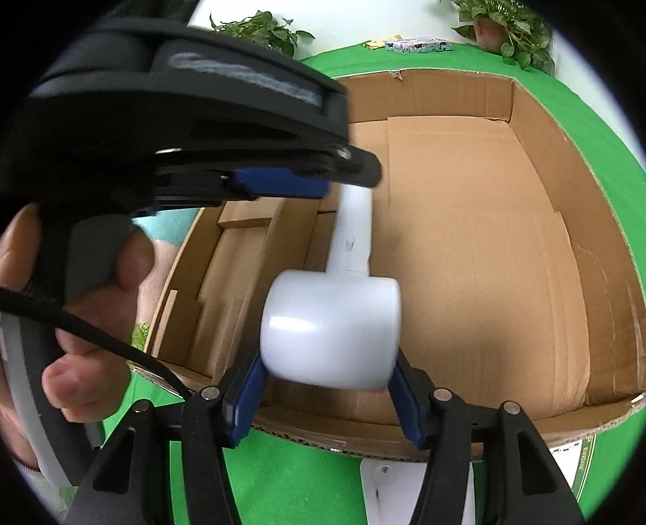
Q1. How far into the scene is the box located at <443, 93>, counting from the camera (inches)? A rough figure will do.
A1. 7

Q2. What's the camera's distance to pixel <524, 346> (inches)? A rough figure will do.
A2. 4

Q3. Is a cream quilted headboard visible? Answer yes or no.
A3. no

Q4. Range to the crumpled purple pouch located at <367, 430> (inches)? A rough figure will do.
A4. not in the image

